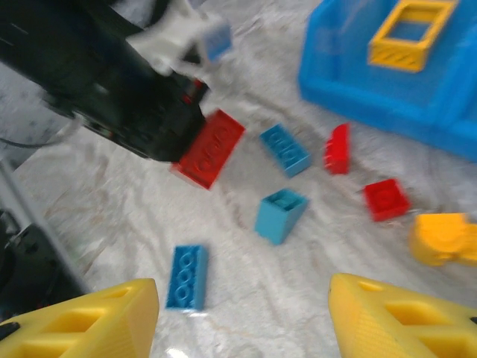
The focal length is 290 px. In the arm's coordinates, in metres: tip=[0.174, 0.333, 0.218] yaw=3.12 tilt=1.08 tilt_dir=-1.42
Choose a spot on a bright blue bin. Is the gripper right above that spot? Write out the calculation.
Bright blue bin: pixel (340, 29)
Where the gripper would land: (311, 345)
Offset right in the image ≈ 0.088 m
Offset up in the image ≈ 0.307 m
Image right, in the arm's axes = (cos(yaw), sin(yaw)) = (cos(3.12), sin(3.12)) = (-1.000, 0.022)
Image up, in the arm's axes = (-sin(yaw), cos(yaw)) = (-0.022, -1.000)
Move = offset right * image right + offset up * image up = 0.088 * (-1.000, 0.022) + 0.307 * (-0.022, -1.000) = (-0.095, -0.305) m
New position = tip + move = (0.174, 0.333) + (-0.095, -0.305) = (0.079, 0.028) m
Distance to move = sqrt((-0.095)^2 + (-0.305)^2) = 0.319 m
Lined up (within 0.02 m)? 0.319 >= 0.02, so no
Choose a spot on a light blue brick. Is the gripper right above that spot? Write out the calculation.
Light blue brick: pixel (280, 210)
Where the gripper would land: (311, 345)
Offset right in the image ≈ -0.008 m
Offset up in the image ≈ 0.111 m
Image right, in the arm's axes = (cos(yaw), sin(yaw)) = (cos(3.12), sin(3.12)) = (-1.000, 0.022)
Image up, in the arm's axes = (-sin(yaw), cos(yaw)) = (-0.022, -1.000)
Move = offset right * image right + offset up * image up = -0.008 * (-1.000, 0.022) + 0.111 * (-0.022, -1.000) = (0.006, -0.111) m
New position = tip + move = (0.174, 0.333) + (0.006, -0.111) = (0.180, 0.222) m
Distance to move = sqrt(0.006^2 + (-0.111)^2) = 0.111 m
Lined up (within 0.02 m)? 0.111 >= 0.02, so no
